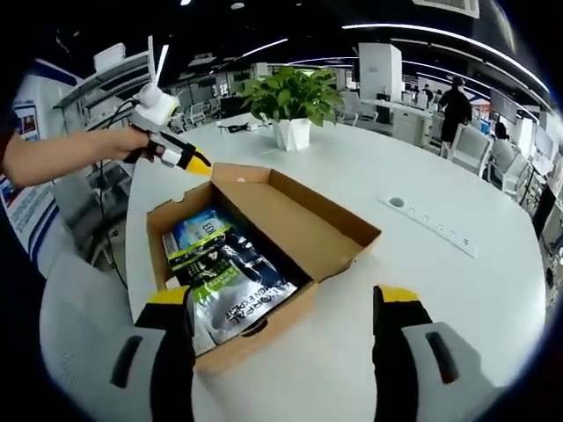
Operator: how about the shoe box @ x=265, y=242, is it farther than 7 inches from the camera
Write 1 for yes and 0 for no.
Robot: 1
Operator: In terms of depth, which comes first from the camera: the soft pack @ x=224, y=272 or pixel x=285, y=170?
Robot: Should be the soft pack @ x=224, y=272.
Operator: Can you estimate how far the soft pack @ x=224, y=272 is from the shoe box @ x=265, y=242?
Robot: Just about 6.7 centimeters.
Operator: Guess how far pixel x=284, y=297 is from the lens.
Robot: I'd say 18.8 centimeters.
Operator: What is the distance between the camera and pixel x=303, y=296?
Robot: Somewhere near 16.6 centimeters.
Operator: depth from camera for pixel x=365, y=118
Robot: Approximately 315.1 centimeters.
